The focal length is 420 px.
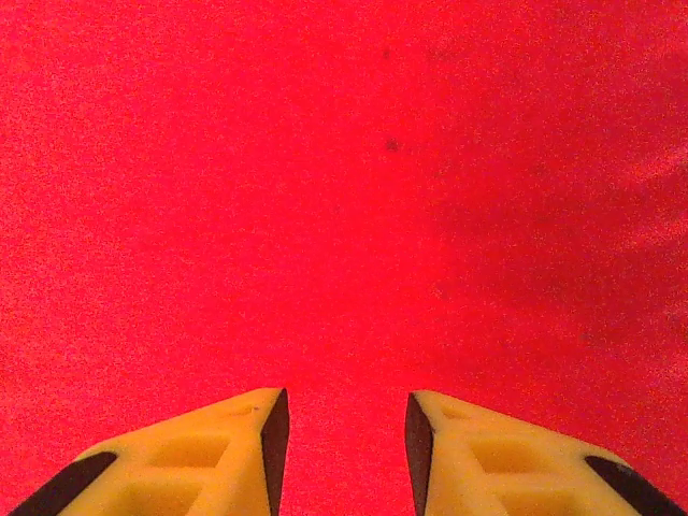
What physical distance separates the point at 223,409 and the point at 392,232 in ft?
0.218

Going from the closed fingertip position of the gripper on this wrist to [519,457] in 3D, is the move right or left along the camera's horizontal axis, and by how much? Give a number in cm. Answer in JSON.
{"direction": "right", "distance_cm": 2.8}

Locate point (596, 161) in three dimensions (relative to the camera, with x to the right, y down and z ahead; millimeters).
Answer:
(57, -22, 94)

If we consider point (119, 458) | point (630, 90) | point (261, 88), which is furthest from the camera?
point (261, 88)

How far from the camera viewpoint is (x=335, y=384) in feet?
0.477

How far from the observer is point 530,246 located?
106mm

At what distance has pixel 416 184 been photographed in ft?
0.374

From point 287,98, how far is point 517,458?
10.7 centimetres

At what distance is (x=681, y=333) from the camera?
0.315 feet

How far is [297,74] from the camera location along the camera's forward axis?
121mm

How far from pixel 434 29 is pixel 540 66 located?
0.026m

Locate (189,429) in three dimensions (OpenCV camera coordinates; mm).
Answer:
(-26, 29, 71)

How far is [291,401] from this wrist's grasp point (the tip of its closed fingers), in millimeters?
70

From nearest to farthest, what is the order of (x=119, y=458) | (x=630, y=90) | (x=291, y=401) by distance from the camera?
(x=119, y=458) → (x=630, y=90) → (x=291, y=401)

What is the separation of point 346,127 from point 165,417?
0.162 meters

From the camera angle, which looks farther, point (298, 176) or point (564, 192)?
point (298, 176)

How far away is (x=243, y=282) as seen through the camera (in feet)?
0.499

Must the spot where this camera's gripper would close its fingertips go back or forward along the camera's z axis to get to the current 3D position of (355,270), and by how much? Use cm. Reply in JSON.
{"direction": "forward", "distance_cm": 3.6}

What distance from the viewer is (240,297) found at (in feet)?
0.508

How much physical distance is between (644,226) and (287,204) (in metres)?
0.095

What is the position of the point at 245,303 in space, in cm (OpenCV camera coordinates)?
(-3.5, 1.7, 15.5)

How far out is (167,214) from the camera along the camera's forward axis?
16.1 cm

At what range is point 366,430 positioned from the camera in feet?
0.477

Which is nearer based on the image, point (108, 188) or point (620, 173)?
point (620, 173)

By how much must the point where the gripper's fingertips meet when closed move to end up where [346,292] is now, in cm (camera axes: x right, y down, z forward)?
(0.0, -2.3, 4.0)

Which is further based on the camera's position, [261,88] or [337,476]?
[337,476]
